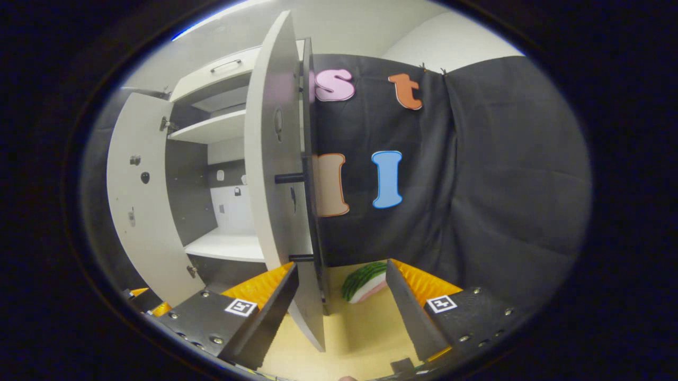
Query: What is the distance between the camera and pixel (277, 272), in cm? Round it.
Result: 12
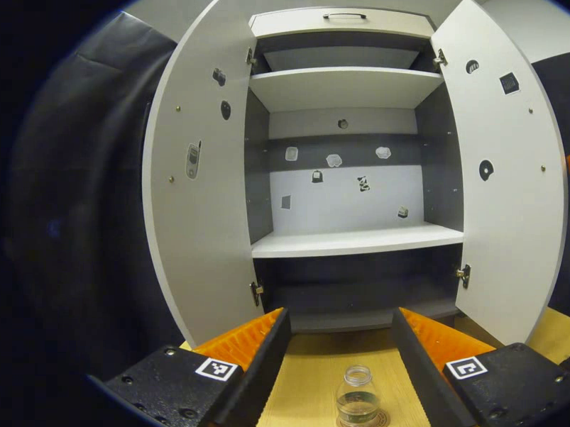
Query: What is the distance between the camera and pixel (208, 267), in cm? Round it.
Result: 30
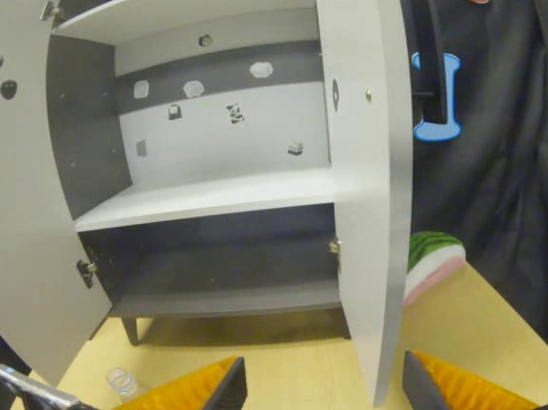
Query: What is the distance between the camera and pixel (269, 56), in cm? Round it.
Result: 62
